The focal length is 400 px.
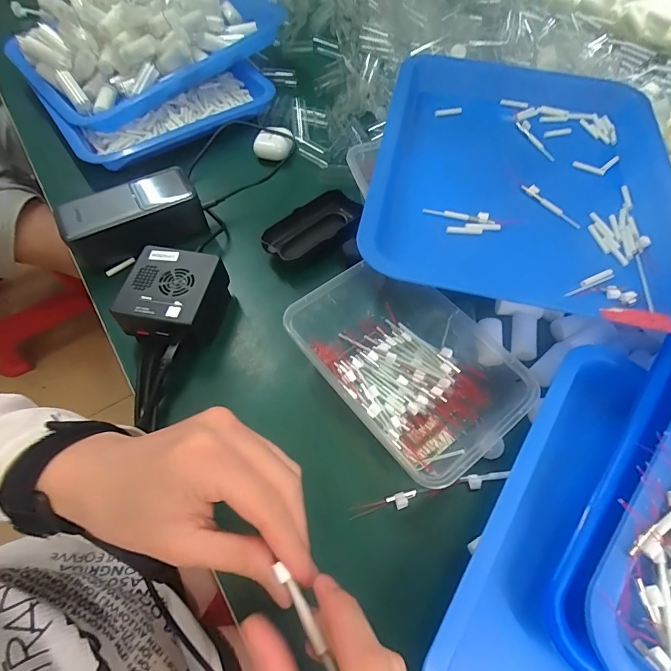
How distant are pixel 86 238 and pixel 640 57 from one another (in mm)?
802

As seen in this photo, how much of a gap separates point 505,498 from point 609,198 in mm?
305

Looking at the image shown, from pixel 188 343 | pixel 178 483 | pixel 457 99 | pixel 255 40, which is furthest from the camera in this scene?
pixel 255 40

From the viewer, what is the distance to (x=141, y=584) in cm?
37.4

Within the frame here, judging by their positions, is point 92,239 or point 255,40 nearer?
point 92,239

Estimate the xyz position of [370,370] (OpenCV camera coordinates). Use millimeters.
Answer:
(30, 30, 341)

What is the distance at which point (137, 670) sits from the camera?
1.032 ft

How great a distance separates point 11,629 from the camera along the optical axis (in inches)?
9.47

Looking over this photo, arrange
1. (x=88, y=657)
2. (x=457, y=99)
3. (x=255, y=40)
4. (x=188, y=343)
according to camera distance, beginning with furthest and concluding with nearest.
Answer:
(x=255, y=40), (x=457, y=99), (x=188, y=343), (x=88, y=657)

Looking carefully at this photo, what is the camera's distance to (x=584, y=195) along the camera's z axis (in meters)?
0.38

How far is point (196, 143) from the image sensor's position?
1.657 feet

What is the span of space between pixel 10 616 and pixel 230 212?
374 mm

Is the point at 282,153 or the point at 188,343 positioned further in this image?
the point at 282,153

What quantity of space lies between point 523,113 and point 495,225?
19.2 centimetres

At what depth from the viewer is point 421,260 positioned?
1.108 feet

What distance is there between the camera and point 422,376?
0.33 meters

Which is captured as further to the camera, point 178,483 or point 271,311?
point 271,311

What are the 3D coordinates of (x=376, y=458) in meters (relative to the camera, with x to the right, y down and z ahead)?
(0.033, 0.098, 0.316)

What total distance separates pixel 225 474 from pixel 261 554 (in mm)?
45

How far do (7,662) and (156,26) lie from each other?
25.41 inches

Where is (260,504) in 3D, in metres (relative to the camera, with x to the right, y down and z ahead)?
(-0.033, 0.074, 0.174)

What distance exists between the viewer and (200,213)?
427 millimetres

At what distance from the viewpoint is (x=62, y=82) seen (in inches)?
19.48
